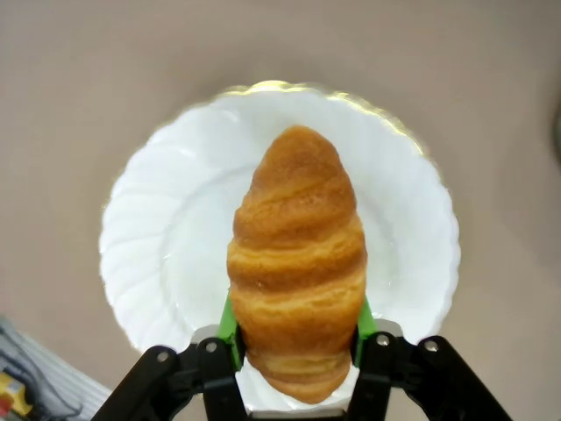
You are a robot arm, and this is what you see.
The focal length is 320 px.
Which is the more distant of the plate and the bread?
The plate

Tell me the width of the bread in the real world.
0.050 meters

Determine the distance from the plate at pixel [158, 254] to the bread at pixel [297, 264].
0.109 meters

